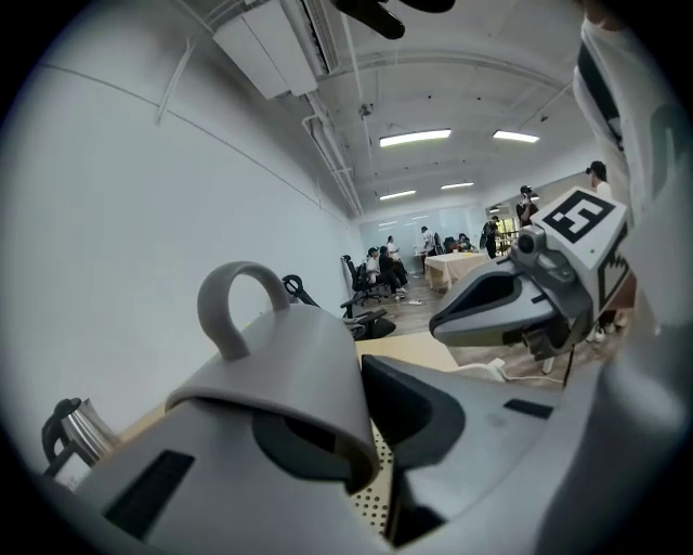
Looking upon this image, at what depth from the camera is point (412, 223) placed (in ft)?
17.366

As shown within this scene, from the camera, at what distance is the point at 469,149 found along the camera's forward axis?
334.2 cm

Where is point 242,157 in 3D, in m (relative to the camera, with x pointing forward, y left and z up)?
(0.999, 0.860, 0.973)

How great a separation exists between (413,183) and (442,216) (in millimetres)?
1543

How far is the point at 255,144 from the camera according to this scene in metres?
1.154

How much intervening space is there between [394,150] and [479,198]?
156.52 inches

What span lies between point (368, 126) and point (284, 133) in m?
1.840

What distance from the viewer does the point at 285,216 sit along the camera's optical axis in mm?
1603

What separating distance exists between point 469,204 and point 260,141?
6652 mm

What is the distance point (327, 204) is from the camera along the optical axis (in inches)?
125.99

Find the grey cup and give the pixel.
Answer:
[287, 369]

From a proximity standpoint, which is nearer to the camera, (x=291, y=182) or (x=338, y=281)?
(x=291, y=182)

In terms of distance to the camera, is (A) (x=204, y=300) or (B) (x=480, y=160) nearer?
(A) (x=204, y=300)

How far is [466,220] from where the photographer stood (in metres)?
5.050

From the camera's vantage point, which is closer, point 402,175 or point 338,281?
point 338,281

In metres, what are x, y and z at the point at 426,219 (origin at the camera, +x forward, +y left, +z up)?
(5.213, -2.700, 2.054)

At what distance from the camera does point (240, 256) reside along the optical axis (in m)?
0.961

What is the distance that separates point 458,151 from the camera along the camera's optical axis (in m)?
3.524
